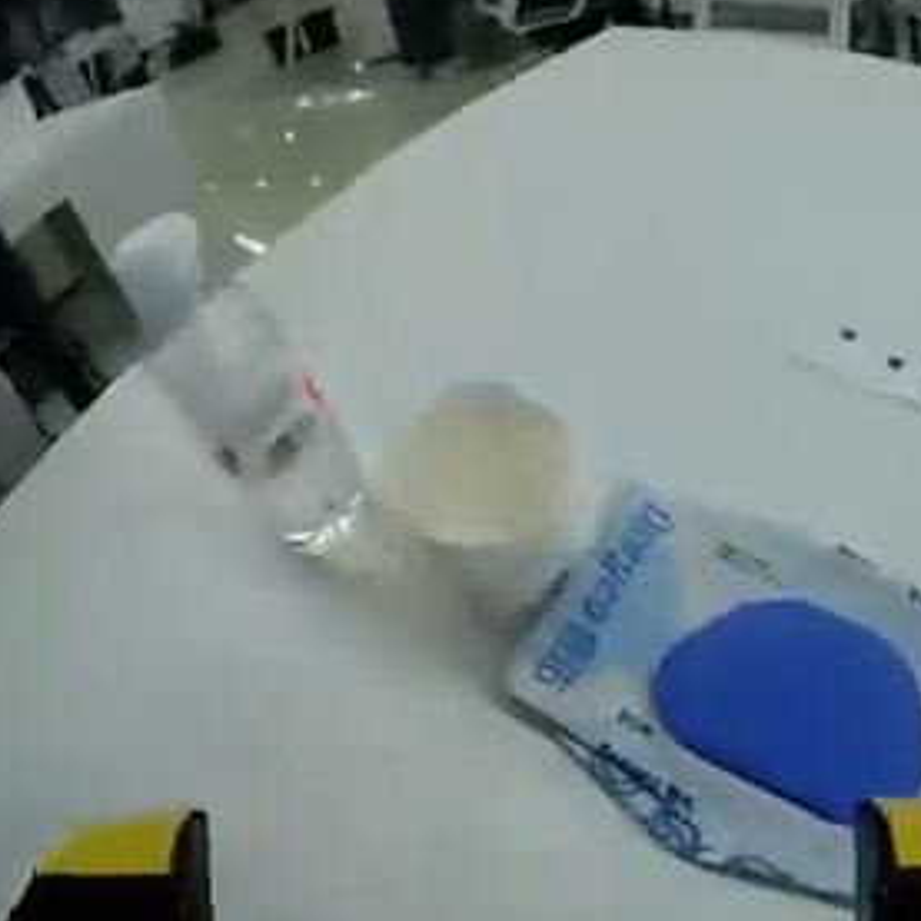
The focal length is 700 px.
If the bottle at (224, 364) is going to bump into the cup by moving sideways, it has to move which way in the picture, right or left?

Right.

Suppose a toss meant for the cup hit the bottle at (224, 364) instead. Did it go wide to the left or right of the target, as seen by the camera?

Left.

